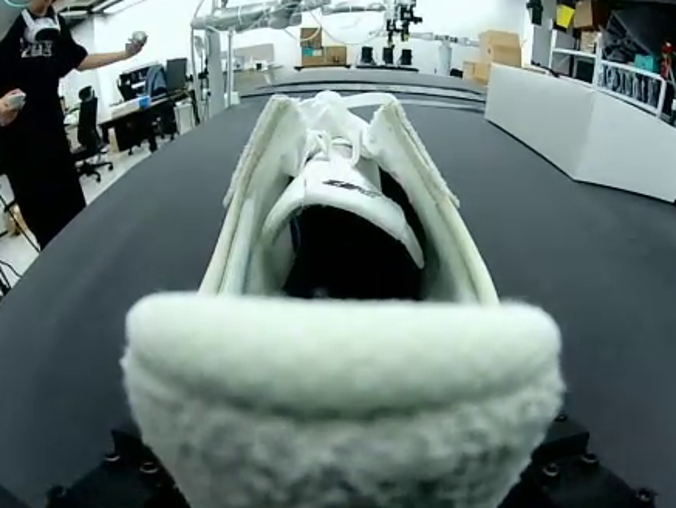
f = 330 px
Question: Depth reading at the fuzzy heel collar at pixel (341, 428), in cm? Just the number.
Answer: 4.0

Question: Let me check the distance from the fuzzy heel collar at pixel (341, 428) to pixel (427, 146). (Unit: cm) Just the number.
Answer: 46.8

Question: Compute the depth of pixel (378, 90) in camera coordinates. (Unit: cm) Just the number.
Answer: 107.1

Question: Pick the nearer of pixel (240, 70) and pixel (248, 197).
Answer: pixel (248, 197)

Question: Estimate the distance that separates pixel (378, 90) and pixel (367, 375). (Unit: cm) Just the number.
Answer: 120.7

